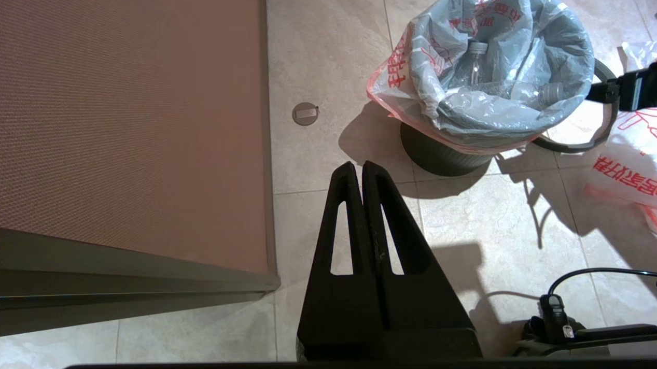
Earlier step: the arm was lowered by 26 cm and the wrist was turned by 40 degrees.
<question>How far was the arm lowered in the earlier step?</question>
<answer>The arm was lowered by 26 cm.</answer>
<question>From the camera's point of view, which is nearer: pixel <159, 111> or pixel <450, 111>?</question>
<answer>Pixel <159, 111> is closer.</answer>
<question>Let me know how far beyond pixel <198, 82> the black ribbed bin at <442, 156> sits along the viewing direction.</question>
<answer>About 11.5 in further away.</answer>
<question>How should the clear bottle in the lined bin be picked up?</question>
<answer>Grip it gently, avoiding the bag</answer>
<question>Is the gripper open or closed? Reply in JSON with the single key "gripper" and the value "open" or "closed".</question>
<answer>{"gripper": "closed"}</answer>
<question>Say the depth of pixel <72, 58>.</question>
<answer>Approximately 6.9 in.</answer>
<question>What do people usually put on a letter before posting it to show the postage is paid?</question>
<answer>A stamp</answer>
<question>What depth does the camera see pixel <250, 161> at?</question>
<answer>Depth: 21.6 in.</answer>
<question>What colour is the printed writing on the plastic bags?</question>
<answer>Red</answer>
